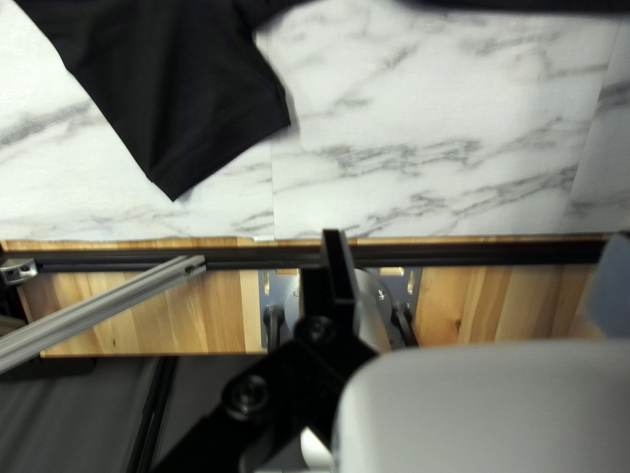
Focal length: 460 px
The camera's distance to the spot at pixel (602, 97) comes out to 0.452 m.
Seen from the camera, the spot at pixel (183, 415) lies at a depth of 0.902 m.
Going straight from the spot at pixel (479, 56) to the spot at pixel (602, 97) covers 0.127 m.
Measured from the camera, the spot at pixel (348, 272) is 0.122 m away.
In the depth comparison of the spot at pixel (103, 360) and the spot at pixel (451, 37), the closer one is the spot at pixel (451, 37).
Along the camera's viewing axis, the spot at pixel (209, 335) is 0.574 m out.
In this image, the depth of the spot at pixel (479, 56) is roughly 0.426 m.
